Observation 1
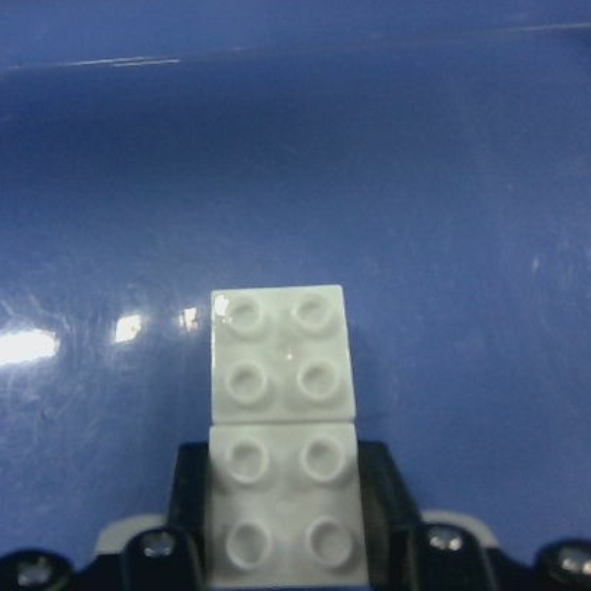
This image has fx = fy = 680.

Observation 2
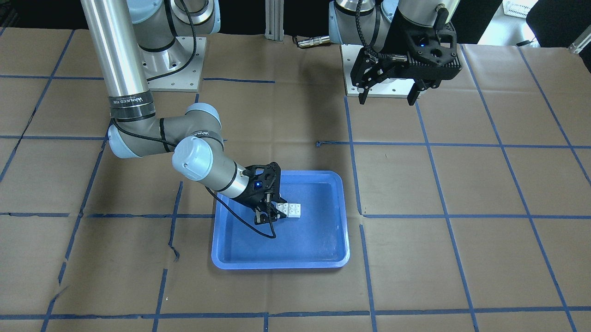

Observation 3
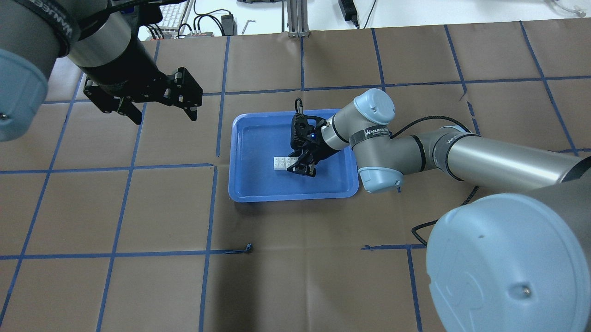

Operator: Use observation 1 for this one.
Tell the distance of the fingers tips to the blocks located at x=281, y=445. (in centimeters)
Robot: 2.1 centimeters
